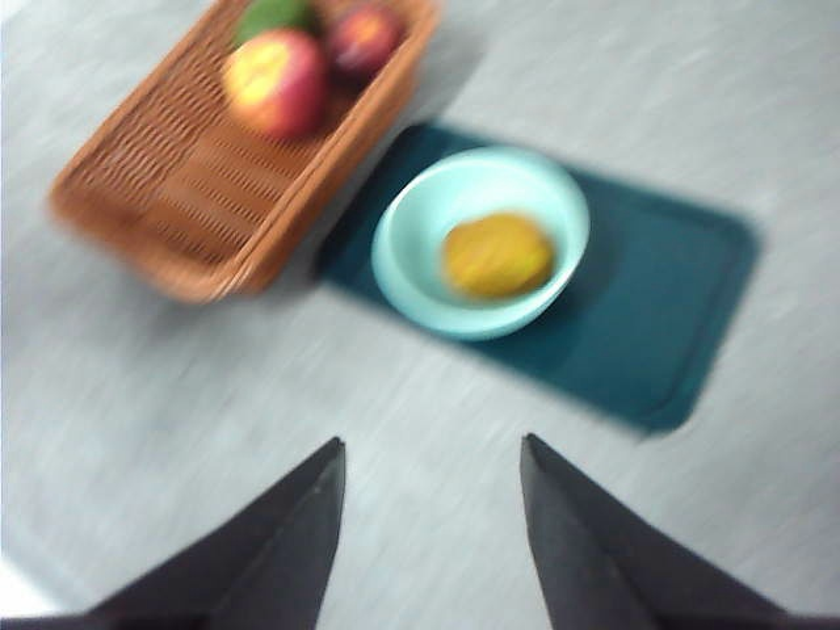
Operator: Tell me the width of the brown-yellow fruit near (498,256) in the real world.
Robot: Approx. 69 millimeters
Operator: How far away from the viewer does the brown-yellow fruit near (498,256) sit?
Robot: Approx. 348 millimeters
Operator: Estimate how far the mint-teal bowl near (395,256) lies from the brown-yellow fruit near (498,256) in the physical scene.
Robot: Approx. 64 millimeters
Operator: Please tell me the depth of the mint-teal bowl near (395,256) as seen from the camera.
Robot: Approx. 366 millimeters
